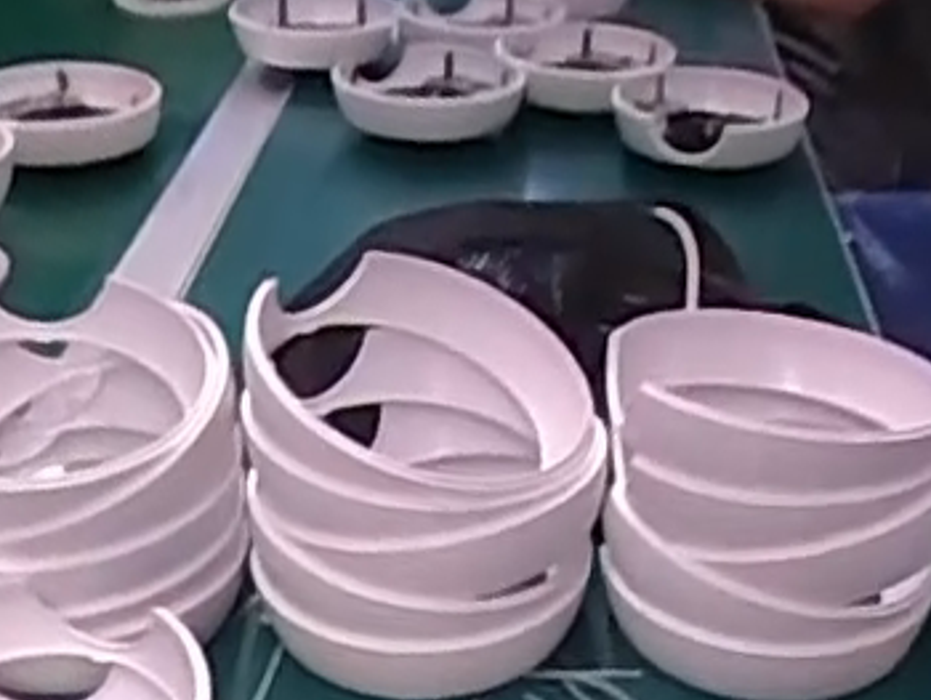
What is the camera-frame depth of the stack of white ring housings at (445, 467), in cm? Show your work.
Edge pixels: (417, 256), (417, 699)
Physical size across the view ≈ 15.2 cm
Apparent size = 699 - 256 = 443 px
Focal length ≈ 1560 px
Depth = focal length · physical size / apparent size = 1560 · 15.2 / 443 = 53.5 cm
